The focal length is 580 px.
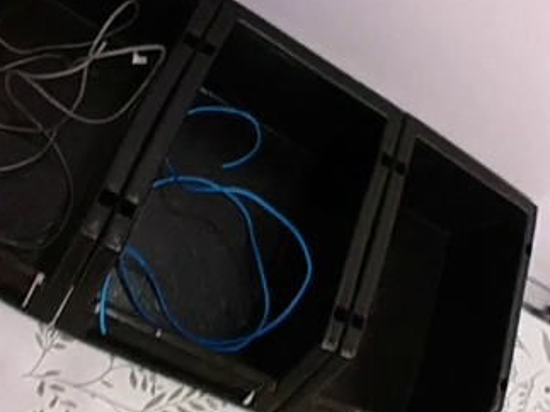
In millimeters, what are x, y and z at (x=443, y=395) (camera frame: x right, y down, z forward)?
(105, 122, 345)

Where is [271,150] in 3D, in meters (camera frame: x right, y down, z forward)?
(-0.002, -0.035, 0.366)

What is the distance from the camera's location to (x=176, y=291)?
31.9 cm

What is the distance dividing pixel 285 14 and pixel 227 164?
10.2 centimetres

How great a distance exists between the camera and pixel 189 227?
33.2 centimetres

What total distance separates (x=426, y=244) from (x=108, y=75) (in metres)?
0.243

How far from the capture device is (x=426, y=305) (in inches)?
15.43

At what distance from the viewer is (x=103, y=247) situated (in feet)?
0.770

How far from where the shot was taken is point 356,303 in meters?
0.279

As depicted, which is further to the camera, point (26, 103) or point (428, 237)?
point (428, 237)

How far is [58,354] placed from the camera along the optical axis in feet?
0.939

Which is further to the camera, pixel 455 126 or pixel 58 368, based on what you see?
pixel 455 126

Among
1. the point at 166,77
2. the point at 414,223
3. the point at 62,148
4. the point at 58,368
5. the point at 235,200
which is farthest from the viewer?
the point at 414,223

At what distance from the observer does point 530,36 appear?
24.2 cm

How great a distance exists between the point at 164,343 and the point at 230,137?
5.51 inches

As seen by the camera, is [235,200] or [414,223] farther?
[414,223]

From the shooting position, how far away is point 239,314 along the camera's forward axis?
1.089ft

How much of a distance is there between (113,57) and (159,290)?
0.139 m

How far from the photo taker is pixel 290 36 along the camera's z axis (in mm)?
300

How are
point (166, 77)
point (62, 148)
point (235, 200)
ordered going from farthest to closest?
point (235, 200) → point (62, 148) → point (166, 77)

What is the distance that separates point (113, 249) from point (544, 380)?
0.379 m

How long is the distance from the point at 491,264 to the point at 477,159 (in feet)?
0.235

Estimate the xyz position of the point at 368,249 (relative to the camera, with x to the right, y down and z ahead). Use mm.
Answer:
(47, 22, 290)
